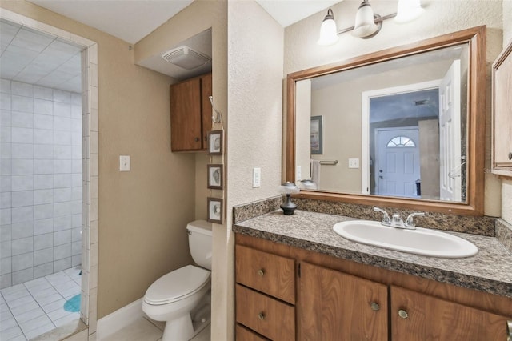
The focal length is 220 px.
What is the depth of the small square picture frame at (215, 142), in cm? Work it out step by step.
Endpoints: (215, 130), (214, 155)
True size ≈ 14.4 cm
Size in the image = √((215 − 214)² + (155 − 130)²) = 25 px
Distance = focal length × true size / size in the image = 220 × 14.4 / 25 = 126.7 cm
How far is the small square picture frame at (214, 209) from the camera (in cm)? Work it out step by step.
Endpoints: (215, 197), (215, 223)
True size ≈ 14.8 cm
Size in the image = 223 − 197 = 26 px
Distance = focal length × true size / size in the image = 220 × 14.8 / 26 = 125.2 cm
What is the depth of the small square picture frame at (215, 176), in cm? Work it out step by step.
Endpoints: (215, 164), (215, 189)
True size ≈ 14.5 cm
Size in the image = 189 − 164 = 25 px
Distance = focal length × true size / size in the image = 220 × 14.5 / 25 = 127.6 cm
